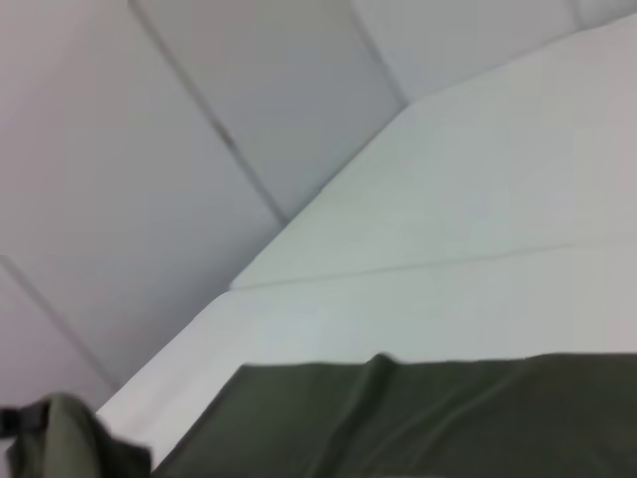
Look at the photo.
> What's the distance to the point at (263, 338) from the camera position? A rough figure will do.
approx. 74 cm
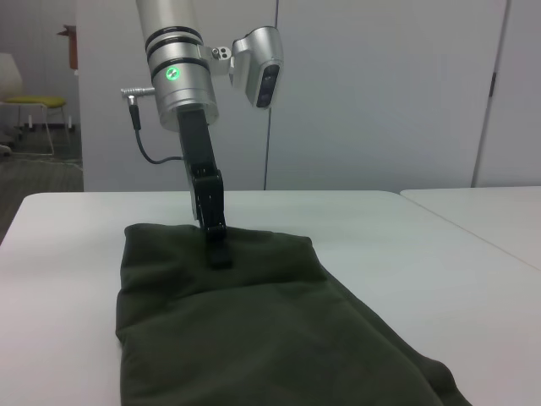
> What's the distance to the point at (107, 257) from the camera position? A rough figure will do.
approx. 54 cm
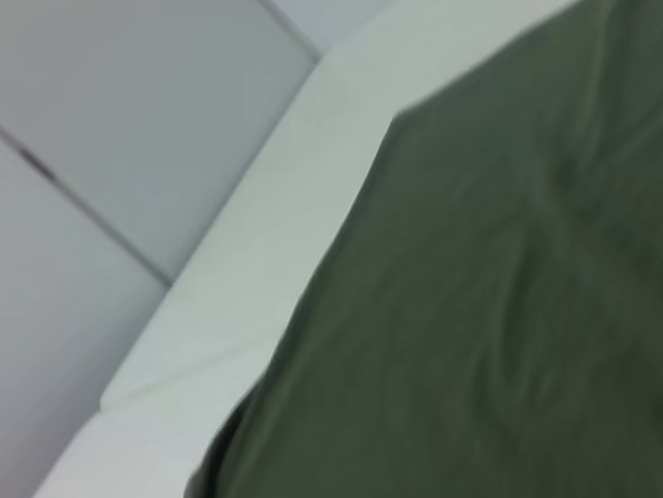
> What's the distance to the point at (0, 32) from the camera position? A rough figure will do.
approx. 101 cm
